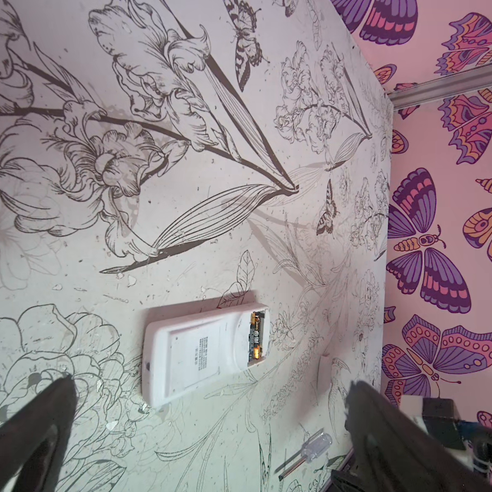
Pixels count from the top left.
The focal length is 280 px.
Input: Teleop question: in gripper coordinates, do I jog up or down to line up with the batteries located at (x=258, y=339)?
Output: Move down.
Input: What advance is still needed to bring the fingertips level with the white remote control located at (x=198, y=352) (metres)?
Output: Close to 0.101 metres.
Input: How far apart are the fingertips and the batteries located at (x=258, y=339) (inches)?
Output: 8.0 inches.
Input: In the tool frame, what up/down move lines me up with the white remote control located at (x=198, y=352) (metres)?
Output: The gripper should go 0.090 metres down.
